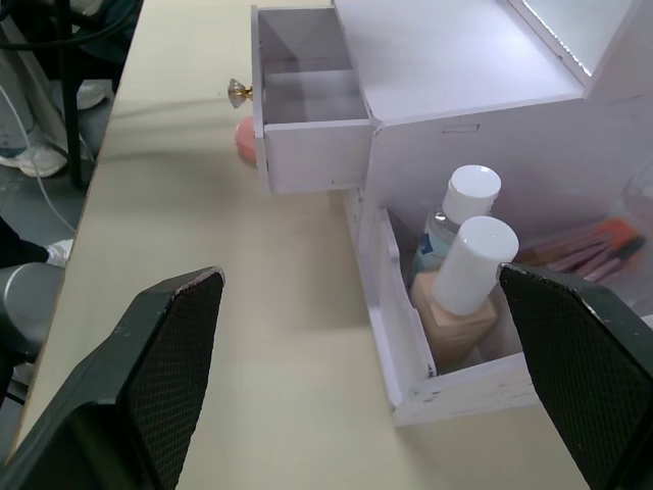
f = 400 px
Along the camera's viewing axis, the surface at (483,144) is 22 cm out.
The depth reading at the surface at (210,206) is 33 cm.
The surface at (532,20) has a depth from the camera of 28 cm.
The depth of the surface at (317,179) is 24 cm.
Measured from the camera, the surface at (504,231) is 17 cm away.
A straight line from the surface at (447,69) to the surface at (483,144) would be 5 cm long.
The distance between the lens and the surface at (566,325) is 7 cm.
